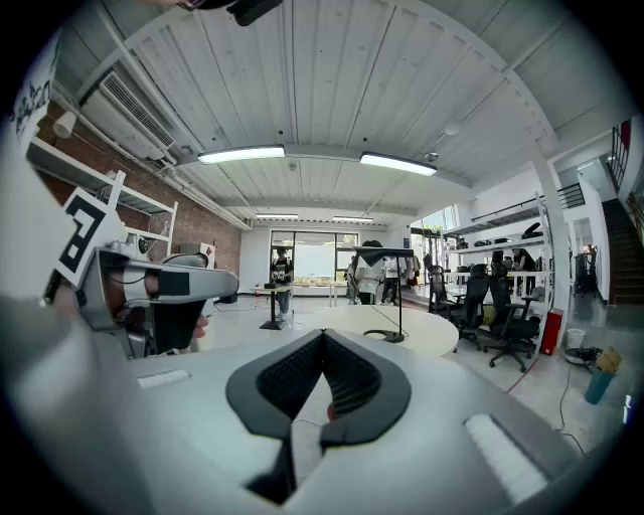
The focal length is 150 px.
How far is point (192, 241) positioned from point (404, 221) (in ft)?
16.782

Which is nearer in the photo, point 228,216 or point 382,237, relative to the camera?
point 228,216

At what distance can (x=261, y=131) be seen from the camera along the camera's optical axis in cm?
137.9

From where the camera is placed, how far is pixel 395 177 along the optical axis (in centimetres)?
222.0

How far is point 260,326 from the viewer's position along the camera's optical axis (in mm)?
2155

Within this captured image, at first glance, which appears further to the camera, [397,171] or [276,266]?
[276,266]

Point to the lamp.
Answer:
[399,297]

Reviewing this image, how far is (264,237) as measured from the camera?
432.5 cm

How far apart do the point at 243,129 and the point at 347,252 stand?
3808 millimetres

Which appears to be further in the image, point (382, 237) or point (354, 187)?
point (382, 237)

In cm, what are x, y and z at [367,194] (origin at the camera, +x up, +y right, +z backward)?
(127.2, 87.0, -289.0)

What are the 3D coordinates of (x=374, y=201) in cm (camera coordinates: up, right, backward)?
(121.9, 109.3, -312.5)

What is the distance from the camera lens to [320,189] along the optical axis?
2.797m

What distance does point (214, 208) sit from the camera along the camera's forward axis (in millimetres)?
2840

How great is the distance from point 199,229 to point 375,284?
358.2 cm

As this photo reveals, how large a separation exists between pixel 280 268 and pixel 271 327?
1005 mm

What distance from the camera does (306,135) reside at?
149.1 cm

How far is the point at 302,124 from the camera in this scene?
133.1 cm
